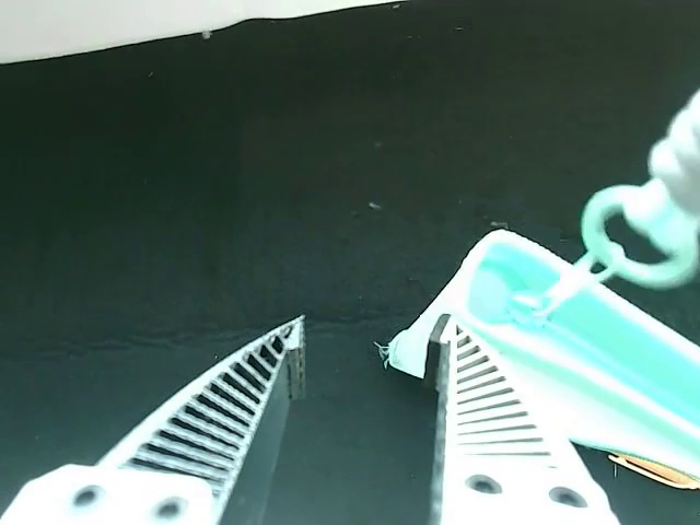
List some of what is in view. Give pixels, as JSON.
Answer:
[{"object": "pale teal ring", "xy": [590, 229]}]

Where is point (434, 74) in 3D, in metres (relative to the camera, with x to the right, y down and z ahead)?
(0.078, -0.171, 0.452)

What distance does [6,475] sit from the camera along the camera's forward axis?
14.15 inches

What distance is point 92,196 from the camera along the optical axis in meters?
0.456

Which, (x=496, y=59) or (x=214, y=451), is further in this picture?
(x=496, y=59)

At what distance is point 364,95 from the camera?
0.457 metres

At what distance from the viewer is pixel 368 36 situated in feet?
1.577

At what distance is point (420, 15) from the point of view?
475 millimetres

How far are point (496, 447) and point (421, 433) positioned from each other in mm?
260

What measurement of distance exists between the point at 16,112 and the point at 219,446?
1.818 ft

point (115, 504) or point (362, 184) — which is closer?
point (115, 504)

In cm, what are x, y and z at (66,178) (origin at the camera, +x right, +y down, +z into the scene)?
(-26.7, -7.8, 46.8)

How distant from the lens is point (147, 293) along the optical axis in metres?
0.406

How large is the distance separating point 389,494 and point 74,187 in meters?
0.385

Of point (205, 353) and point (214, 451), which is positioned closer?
point (214, 451)

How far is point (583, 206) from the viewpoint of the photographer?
1.245 feet

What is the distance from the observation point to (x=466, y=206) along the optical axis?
39.4 cm

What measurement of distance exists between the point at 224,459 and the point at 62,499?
25 millimetres
